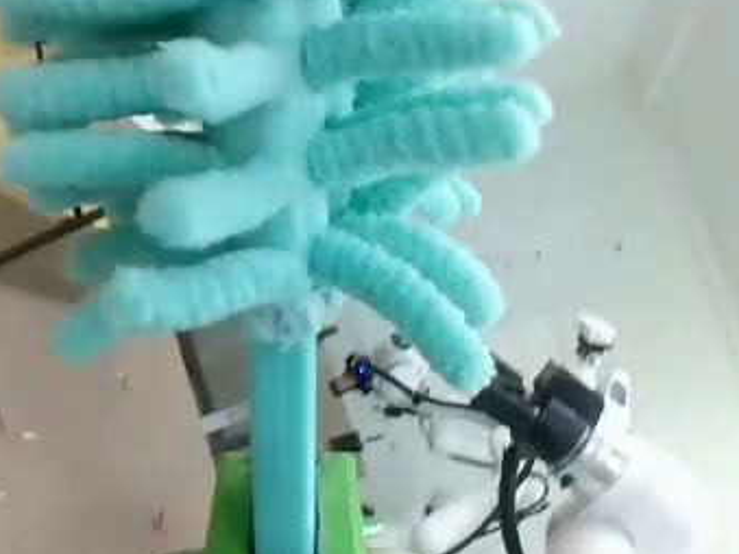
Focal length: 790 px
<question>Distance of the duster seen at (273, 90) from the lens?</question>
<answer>0.09 m.</answer>
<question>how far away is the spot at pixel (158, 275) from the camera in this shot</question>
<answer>0.09 m.</answer>
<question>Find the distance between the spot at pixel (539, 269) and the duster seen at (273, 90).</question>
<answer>3.69 m.</answer>
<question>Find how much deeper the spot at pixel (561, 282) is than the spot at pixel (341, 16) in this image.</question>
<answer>3.55 m.</answer>
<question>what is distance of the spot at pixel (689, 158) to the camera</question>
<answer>3.39 m.</answer>
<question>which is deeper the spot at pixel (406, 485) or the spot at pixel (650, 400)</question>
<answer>The spot at pixel (650, 400).</answer>
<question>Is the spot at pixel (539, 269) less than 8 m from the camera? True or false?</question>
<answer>True.</answer>
